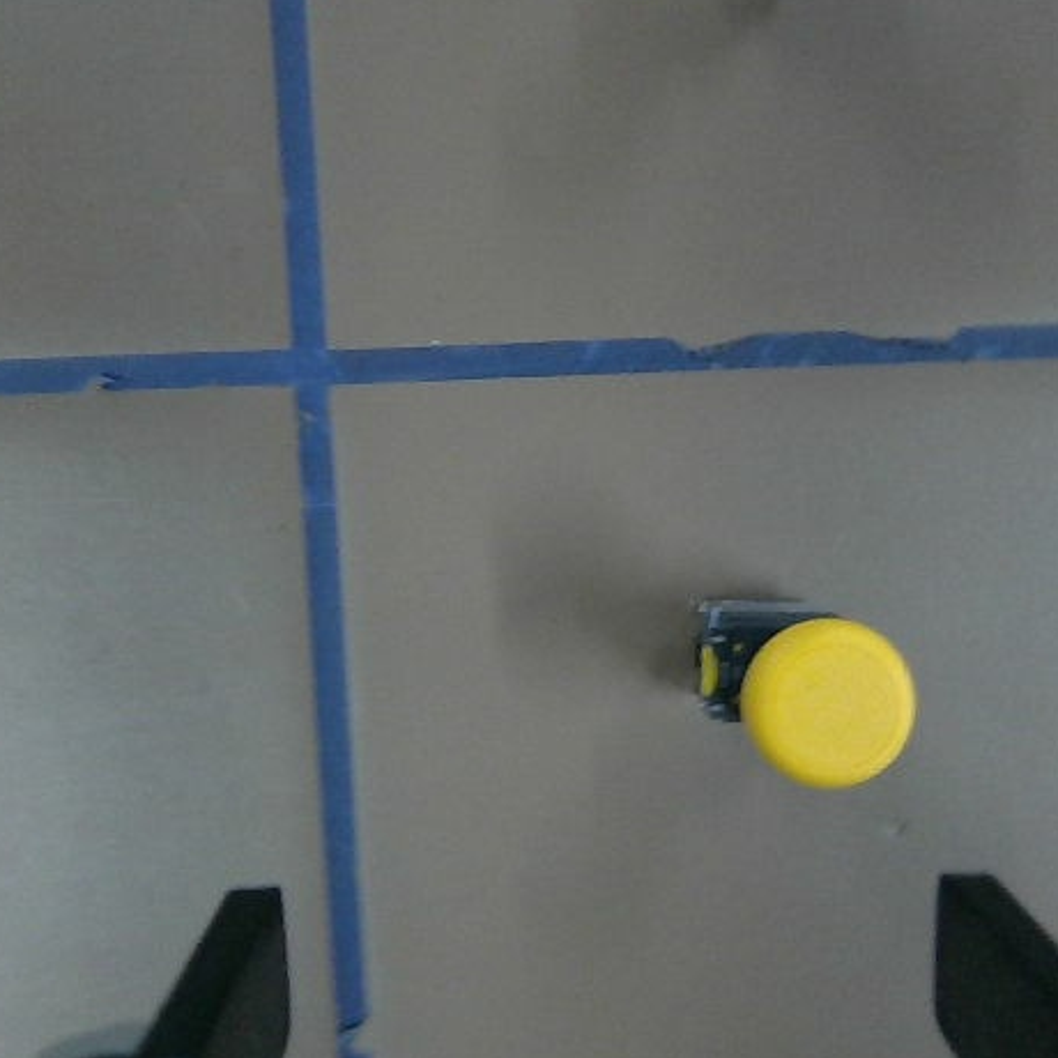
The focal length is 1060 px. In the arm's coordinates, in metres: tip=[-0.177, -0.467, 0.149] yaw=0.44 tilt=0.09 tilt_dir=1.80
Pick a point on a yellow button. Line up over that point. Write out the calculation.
Yellow button: pixel (829, 686)
Spot straight below the gripper: (558, 718)
Gap right in the image: about 0.058 m
Gap up in the image: about 0.020 m
Image right, in the arm's axes = (cos(yaw), sin(yaw)) = (cos(0.44), sin(0.44)) = (0.905, 0.426)
Image up, in the arm's axes = (-sin(yaw), cos(yaw)) = (-0.426, 0.905)
Move = gap right * image right + gap up * image up = 0.058 * (0.905, 0.426) + 0.020 * (-0.426, 0.905) = (0.044, 0.043) m
New position = tip + move = (-0.177, -0.467) + (0.044, 0.043) = (-0.133, -0.424) m
Length of the move = sqrt(0.044^2 + 0.043^2) = 0.062 m
Lined up before the move (within 0.02 m)? 0.062 >= 0.02, so no
